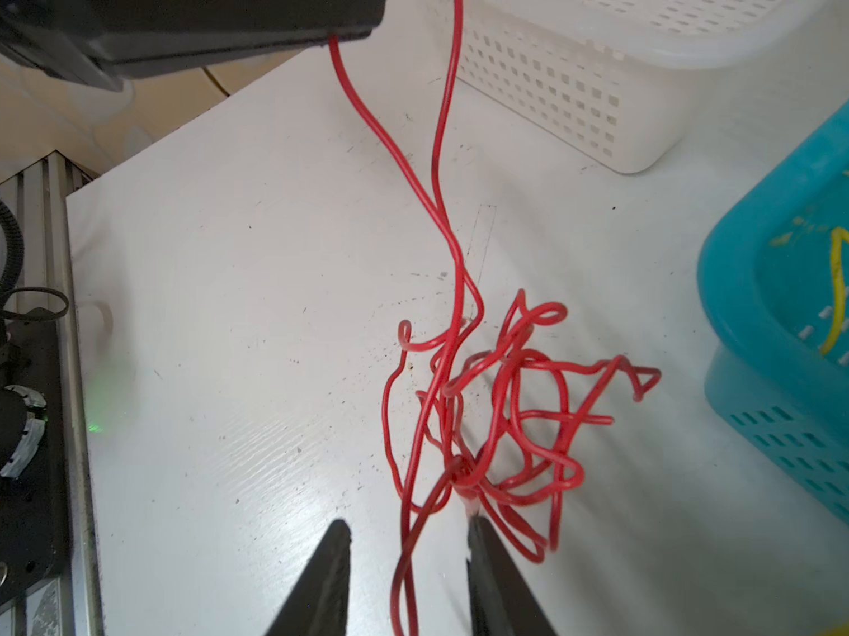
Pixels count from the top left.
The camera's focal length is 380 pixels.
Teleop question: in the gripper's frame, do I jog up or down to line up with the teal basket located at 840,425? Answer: up
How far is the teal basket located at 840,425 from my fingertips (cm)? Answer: 10.8 cm
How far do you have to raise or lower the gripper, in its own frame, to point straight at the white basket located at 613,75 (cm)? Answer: up by 10.7 cm
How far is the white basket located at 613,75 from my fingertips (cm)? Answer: 21.2 cm
